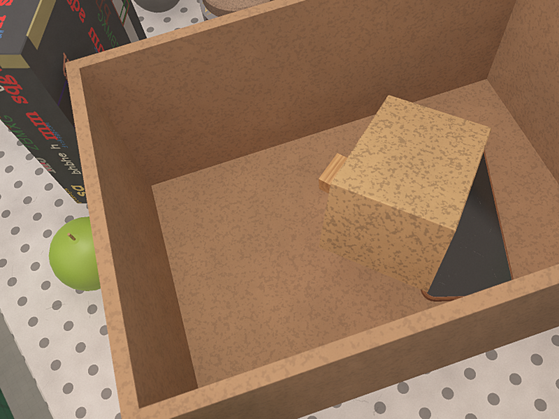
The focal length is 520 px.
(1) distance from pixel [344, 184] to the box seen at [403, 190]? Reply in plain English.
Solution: The straight-line distance between pixel [344, 184] and the box seen at [403, 190] is 41 mm.
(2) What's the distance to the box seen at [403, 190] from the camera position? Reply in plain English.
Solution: From the look of it, the box seen at [403, 190] is 366 mm from the camera.
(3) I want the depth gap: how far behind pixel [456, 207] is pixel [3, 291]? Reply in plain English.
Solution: The extra depth of pixel [3, 291] over pixel [456, 207] is 127 mm.
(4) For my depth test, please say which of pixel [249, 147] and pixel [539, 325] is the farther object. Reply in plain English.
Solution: Of the pair pixel [249, 147] and pixel [539, 325], the one farther out is pixel [249, 147].
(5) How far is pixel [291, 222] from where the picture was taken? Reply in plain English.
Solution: The camera is separated from pixel [291, 222] by 488 mm.
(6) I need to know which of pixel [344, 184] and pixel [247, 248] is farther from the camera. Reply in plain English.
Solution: Of the two, pixel [344, 184] and pixel [247, 248], the farther is pixel [247, 248].
